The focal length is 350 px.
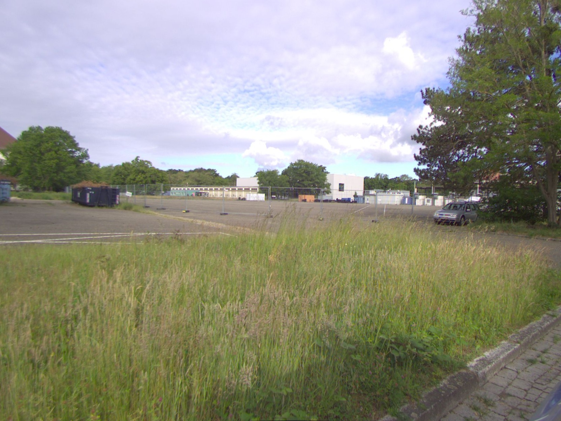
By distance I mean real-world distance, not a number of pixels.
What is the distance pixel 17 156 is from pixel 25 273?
87573mm

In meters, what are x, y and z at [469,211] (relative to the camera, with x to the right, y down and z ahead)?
(12.01, 0.06, 21.63)

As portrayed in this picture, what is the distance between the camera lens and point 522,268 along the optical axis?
221 inches

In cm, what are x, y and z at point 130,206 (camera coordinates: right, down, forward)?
(-1145, -28, 2723)

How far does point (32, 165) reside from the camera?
6489 centimetres

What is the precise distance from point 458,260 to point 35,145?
3014 inches

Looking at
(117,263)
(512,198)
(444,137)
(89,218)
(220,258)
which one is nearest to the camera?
(117,263)

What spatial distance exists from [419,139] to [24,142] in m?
84.5

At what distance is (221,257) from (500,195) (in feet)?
59.1

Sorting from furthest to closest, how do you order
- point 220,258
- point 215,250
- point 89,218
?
point 89,218
point 215,250
point 220,258

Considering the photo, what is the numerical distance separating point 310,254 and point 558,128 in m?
15.4

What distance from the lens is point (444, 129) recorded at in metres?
21.6

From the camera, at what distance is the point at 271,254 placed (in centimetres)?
592

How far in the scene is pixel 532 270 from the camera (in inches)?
225

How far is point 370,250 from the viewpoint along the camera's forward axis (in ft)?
16.7

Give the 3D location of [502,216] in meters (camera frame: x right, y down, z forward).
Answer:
(12.34, 0.31, 18.90)

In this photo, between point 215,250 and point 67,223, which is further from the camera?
point 67,223

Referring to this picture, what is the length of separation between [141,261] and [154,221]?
39.3ft

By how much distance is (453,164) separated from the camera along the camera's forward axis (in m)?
25.6

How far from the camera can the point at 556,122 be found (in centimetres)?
1504

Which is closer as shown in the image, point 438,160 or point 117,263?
point 117,263

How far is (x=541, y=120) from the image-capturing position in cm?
1550
